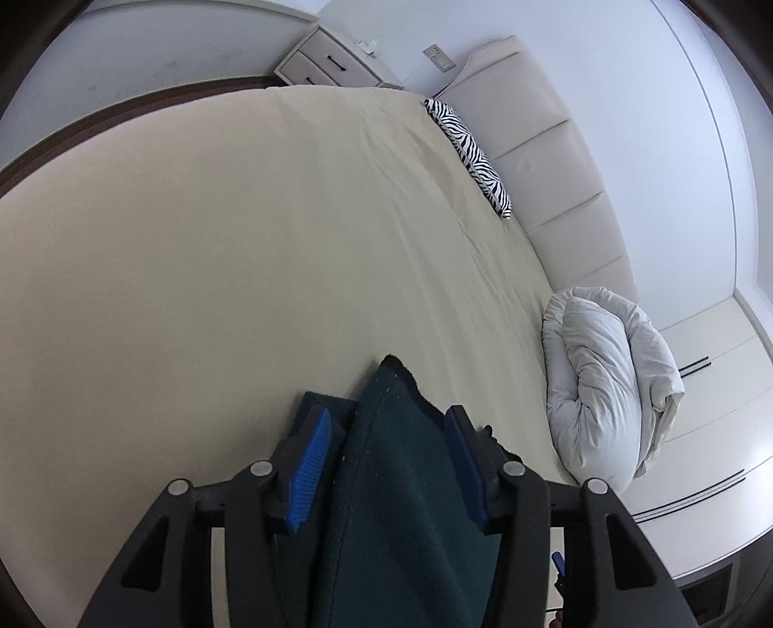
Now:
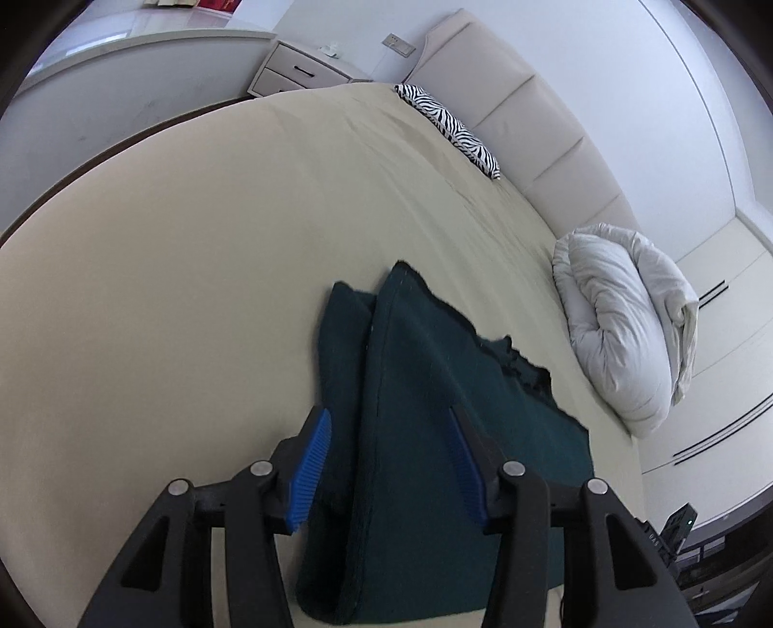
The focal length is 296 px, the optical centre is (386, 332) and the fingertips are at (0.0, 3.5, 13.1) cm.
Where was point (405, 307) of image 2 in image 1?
[387, 425]
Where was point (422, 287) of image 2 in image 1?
[411, 391]
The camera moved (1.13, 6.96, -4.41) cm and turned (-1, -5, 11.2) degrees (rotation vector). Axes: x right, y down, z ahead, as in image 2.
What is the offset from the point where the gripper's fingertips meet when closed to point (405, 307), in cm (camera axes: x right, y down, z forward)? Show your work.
Same point in image 1: (387, 425)
Lens distortion: small
With the camera's turn undone = (387, 425) rotated by (1, 5, -11.2) degrees = (430, 416)
Disparity in y = 416 - 307 = 109 px
Pixels from centre = 416 - 332 = 84 px
Depth = (focal length · move down - pixels from centre · move ahead) / disparity = (296 · 6.96 - 84 · (-4.41)) / 109 = (2060.16 - (-370.44)) / 109 = 2430.6 / 109 = 22.3 cm
Right of the camera = (x - centre x) · depth / focal length = (405 - 386) · 22.3 / 296 = 1.4 cm
Down from the camera = (y - centre y) · depth / focal length = (307 - 332) · 22.3 / 296 = -1.9 cm
From the fingertips = (right, down, depth) - fingertips = (1.4, -1.9, 22.3) - (0.0, 3.5, 13.1) = (1.4, -5.4, 9.2) cm
If I closed now, would that point be between the fingertips? no
